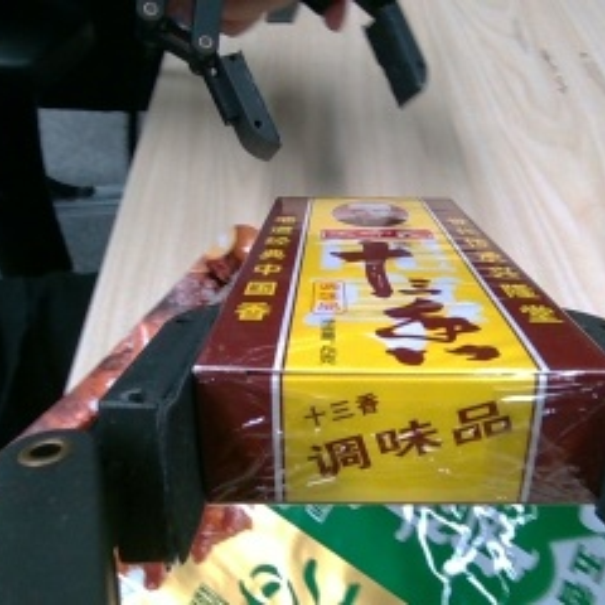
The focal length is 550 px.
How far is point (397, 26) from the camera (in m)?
0.241
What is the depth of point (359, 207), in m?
0.194
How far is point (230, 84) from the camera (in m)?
0.213
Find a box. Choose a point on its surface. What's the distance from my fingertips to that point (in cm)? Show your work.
Where the fingertips would meet: pixel (377, 345), depth ≈ 11.2 cm
Box: pixel (407, 384), depth ≈ 7.5 cm
Forward = object depth - fingertip depth = 7.5 - 11.2 = -3.7 cm
Right of the fingertips ≈ 0.1 cm
Down from the fingertips ≈ 0.3 cm
Total distance = √(forward² + right² + down²) = √((-3.7)² + 0.1² + 0.3²) = 3.7 cm
